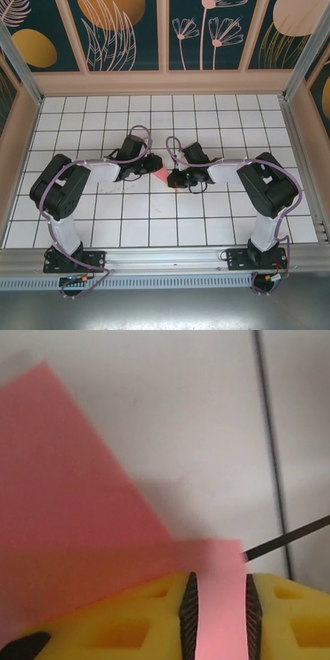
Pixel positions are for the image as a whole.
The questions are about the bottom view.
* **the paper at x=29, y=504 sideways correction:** left 4.7 centimetres
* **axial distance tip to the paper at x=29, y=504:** 1.1 centimetres
